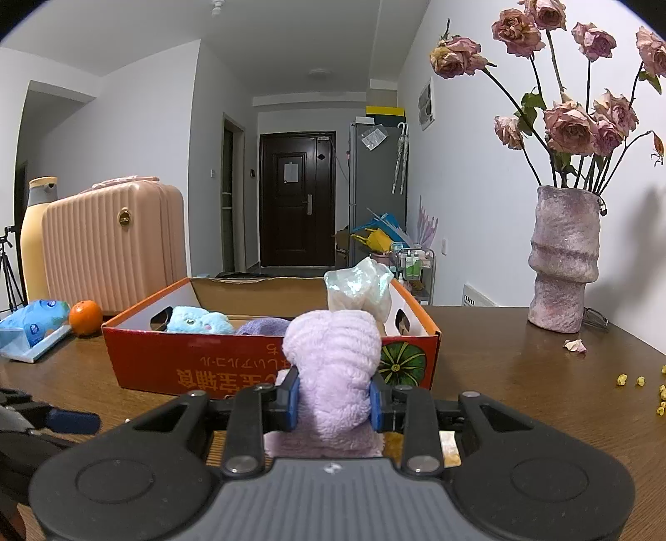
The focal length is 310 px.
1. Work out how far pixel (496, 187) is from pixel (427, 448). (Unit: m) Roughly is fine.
1.28 m.
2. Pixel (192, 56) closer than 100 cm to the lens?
No.
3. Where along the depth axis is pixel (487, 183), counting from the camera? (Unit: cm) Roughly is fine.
115 cm.
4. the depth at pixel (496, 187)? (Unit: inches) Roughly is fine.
42 in.
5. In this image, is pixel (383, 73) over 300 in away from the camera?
No.
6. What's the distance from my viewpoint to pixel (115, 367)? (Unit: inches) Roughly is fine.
10 in.
